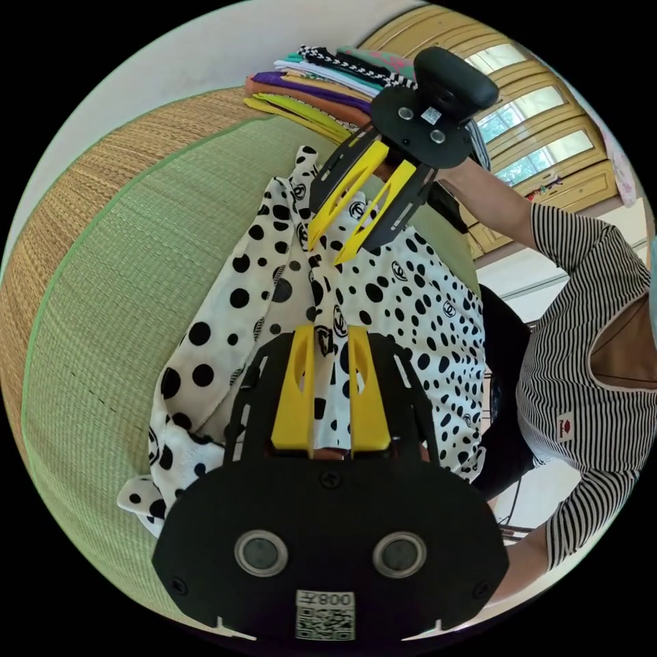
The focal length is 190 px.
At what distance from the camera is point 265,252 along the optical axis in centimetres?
16.6

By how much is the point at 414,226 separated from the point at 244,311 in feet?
1.174

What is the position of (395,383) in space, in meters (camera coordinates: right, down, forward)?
(0.029, 0.022, 0.083)

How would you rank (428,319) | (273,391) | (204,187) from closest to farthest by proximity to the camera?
(273,391) < (204,187) < (428,319)

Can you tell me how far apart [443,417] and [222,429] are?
0.284m

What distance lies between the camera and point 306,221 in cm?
19.4

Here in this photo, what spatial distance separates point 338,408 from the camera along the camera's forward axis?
16.9cm

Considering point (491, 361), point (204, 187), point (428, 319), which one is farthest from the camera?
point (491, 361)

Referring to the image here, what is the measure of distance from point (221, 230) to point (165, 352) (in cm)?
12.3

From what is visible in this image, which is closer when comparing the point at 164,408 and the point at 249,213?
the point at 164,408

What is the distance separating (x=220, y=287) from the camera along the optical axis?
0.140 m

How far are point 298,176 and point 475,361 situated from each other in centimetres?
42.3

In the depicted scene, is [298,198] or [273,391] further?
[298,198]

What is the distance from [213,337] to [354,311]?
13.7 cm

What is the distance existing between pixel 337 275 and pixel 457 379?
0.874 feet

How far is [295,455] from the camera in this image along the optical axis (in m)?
0.060

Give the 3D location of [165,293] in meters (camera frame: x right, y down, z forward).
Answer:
(-0.134, -0.033, 0.120)

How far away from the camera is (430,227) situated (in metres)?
0.372

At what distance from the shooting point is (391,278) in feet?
0.814

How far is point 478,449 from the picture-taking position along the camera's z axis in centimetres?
29.5

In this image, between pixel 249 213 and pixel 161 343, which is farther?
pixel 249 213

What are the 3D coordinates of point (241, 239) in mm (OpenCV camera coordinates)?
(-83, -89, 155)

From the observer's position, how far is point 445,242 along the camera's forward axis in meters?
0.390
